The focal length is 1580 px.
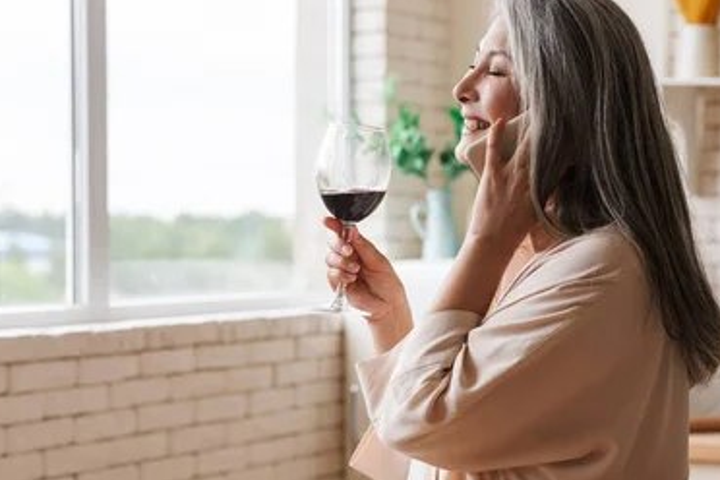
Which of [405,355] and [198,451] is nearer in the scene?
[405,355]

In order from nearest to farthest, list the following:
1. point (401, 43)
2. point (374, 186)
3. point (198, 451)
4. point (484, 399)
1. point (484, 399)
2. point (374, 186)
3. point (198, 451)
4. point (401, 43)

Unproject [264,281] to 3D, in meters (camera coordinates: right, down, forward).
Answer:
(-0.29, 0.13, 4.84)

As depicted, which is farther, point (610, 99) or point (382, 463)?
point (382, 463)

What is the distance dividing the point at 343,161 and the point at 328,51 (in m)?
2.80

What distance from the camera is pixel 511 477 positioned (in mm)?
2073

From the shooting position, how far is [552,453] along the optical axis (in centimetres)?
202

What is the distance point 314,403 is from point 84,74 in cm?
123

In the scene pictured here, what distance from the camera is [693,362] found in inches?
85.4

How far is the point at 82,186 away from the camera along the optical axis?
4.13m

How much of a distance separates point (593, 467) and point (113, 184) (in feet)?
8.09

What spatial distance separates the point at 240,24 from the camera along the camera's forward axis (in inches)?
188

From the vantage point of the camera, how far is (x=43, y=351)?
3.75m

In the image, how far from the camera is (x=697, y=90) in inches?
188

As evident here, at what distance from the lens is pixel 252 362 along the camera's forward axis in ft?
14.6

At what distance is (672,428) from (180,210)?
101 inches

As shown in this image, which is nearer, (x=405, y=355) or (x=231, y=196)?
(x=405, y=355)

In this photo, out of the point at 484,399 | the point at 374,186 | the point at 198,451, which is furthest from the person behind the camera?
the point at 198,451

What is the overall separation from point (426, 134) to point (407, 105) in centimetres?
16

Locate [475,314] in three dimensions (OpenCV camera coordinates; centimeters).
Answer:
(15, 10, 212)

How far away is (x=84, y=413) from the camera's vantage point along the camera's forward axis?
152 inches

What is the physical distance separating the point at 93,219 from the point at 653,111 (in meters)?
2.28

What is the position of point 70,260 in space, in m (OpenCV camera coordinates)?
(-0.75, 0.05, 4.13)
